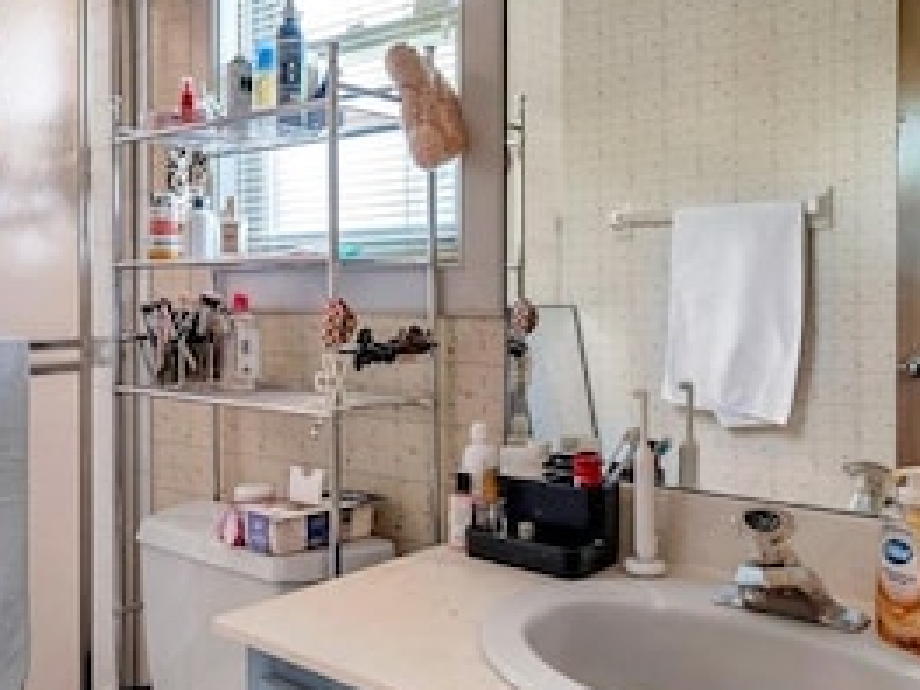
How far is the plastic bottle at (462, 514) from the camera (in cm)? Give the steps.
Opposite edges: (462, 470), (459, 549)
Real span ≈ 12.1 cm
Apparent span = √((462 - 459)² + (549 - 470)²) = 79 px
Focal length ≈ 950 px
Depth = focal length × real span / apparent span = 950 × 12.1 / 79 = 145.5 cm
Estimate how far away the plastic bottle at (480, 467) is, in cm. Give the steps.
Opposite edges: (479, 421), (480, 526)
Real span ≈ 16.1 cm
Apparent span = √((480 - 479)² + (526 - 421)²) = 105 px
Depth = focal length × real span / apparent span = 950 × 16.1 / 105 = 145.7 cm
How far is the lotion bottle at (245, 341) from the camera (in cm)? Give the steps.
Opposite edges: (245, 292), (243, 390)
Real span ≈ 19.1 cm
Apparent span = √((245 - 243)² + (390 - 292)²) = 98 px
Depth = focal length × real span / apparent span = 950 × 19.1 / 98 = 185.2 cm
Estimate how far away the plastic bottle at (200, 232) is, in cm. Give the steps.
Opposite edges: (202, 195), (202, 261)
Real span ≈ 13.1 cm
Apparent span = 261 - 195 = 66 px
Depth = focal length × real span / apparent span = 950 × 13.1 / 66 = 188.6 cm
